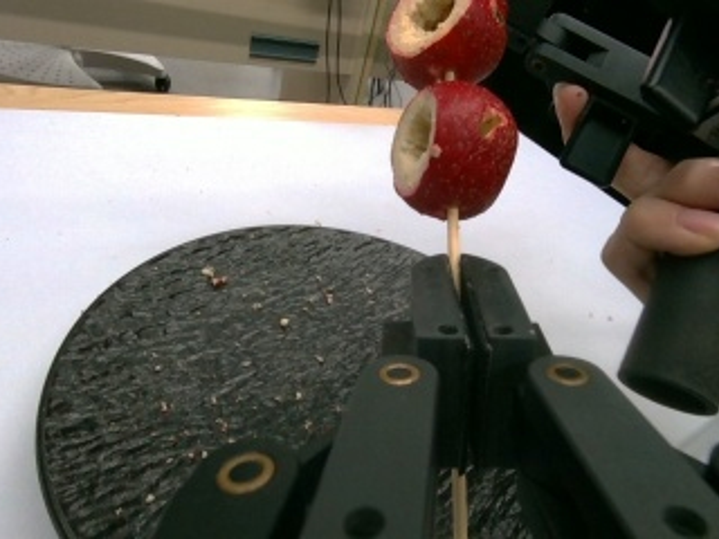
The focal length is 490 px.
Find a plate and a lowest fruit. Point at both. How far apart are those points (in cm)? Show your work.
Plate: at (210, 360), depth ≈ 20.2 cm
Lowest fruit: at (454, 149), depth ≈ 9.4 cm
Offset in the image plane ≈ 10.9 cm
Depth offset = 20.2 - 9.4 = 10.8 cm
Straight-line distance = √(offset in the image plane² + depth offset²) = √(10.9² + 10.8²) = 15.3 cm
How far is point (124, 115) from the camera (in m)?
0.371
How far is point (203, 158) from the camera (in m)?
0.351
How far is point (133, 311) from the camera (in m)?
0.201
